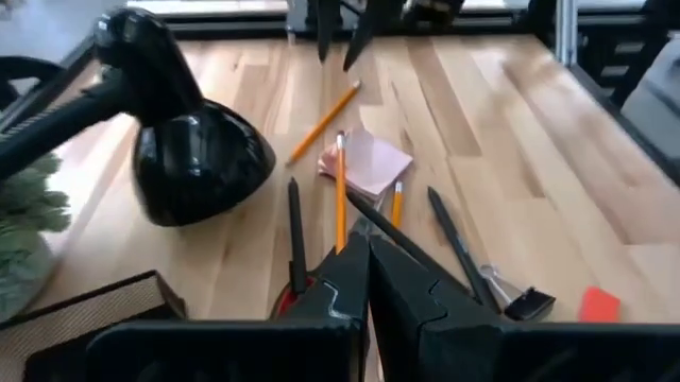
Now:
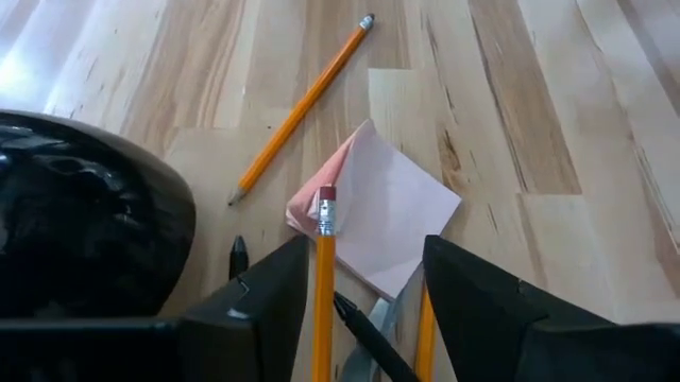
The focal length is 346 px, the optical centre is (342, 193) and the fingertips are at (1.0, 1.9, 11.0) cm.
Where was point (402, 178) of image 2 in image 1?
[379, 149]
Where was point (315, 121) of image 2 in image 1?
[330, 130]
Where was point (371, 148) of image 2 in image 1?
[361, 135]
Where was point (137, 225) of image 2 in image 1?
[254, 157]
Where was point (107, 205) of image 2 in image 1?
[244, 142]
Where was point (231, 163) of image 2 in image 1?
[284, 149]
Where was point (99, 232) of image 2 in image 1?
[239, 155]
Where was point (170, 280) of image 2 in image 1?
[258, 184]
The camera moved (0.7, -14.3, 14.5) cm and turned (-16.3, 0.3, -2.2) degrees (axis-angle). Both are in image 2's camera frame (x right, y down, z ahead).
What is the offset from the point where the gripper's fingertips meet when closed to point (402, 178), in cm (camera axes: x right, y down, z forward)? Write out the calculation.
In image 1: (379, 149)
Lens distortion: small
With the camera's turn undone = (379, 149) rotated by (16.3, -0.3, 2.2) degrees = (384, 44)
Shift in y = 44 - 178 = -134 px
Pixels from centre = 44 - 193 = -149 px
Depth = (focal length × move down - pixels from centre × move ahead) / shift = (346 × (-14.3) - (-149) × 14.5) / (-134) = (-4947.8 - (-2160.5)) / (-134) = -2787.3 / (-134) = 20.8 cm
Right of the camera = (x - centre x) × depth / focal length = (402 - 342) × 20.8 / 346 = 3.6 cm
Down from the camera = (y - centre y) × depth / focal length = (178 - 193) × 20.8 / 346 = -0.9 cm
Offset = (right, down, depth) - fingertips = (3.6, -0.9, 20.8) - (1.0, 1.9, 11.0) = (2.6, -2.8, 9.8) cm
Would closing now pinch that exact spot? no
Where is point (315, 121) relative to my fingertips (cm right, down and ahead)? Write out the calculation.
In image 1: (330, 130)
Lens distortion: small
With the camera's turn undone = (330, 130) rotated by (16.3, -0.3, 2.2) degrees = (332, 19)
Shift in y = 19 - 121 = -102 px
Pixels from centre = 19 - 193 = -174 px
Depth = (focal length × move down - pixels from centre × move ahead) / shift = (346 × (-14.3) - (-174) × 14.5) / (-102) = (-4947.8 - (-2523)) / (-102) = -2424.8 / (-102) = 23.8 cm
Right of the camera = (x - centre x) × depth / focal length = (315 - 342) × 23.8 / 346 = -1.9 cm
Down from the camera = (y - centre y) × depth / focal length = (121 - 193) × 23.8 / 346 = -5.0 cm
Offset = (right, down, depth) - fingertips = (-1.9, -5.0, 23.8) - (1.0, 1.9, 11.0) = (-2.9, -6.9, 12.8) cm
Would closing now pinch that exact spot? no
